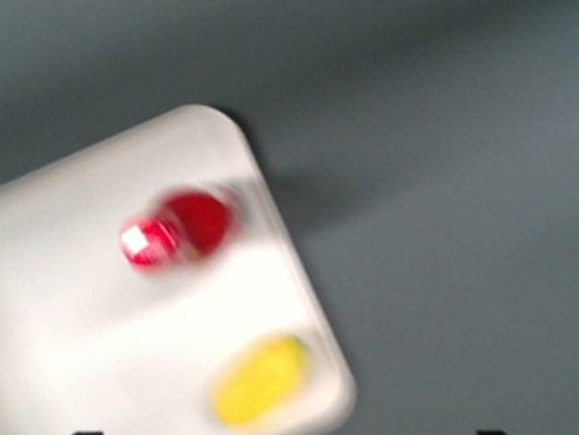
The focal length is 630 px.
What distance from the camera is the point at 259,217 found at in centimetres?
48.4

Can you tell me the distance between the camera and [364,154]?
0.479 metres

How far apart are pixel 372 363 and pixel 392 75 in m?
0.225

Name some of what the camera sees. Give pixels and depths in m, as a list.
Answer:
- tray (59,325): 0.495 m

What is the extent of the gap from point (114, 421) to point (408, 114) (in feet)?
1.099

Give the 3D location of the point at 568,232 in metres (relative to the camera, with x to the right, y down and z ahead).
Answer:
(0.219, 0.011, 0.476)

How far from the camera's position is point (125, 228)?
0.489m

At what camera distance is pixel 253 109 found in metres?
0.480

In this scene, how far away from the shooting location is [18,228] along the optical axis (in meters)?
0.492

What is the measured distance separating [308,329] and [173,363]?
0.358ft

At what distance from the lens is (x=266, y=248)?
0.485 meters

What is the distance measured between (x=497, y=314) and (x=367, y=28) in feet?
0.801

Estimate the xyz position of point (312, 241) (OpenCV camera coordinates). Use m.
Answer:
(0.019, 0.019, 0.485)

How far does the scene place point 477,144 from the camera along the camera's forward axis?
1.557 ft

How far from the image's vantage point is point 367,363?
0.490 metres
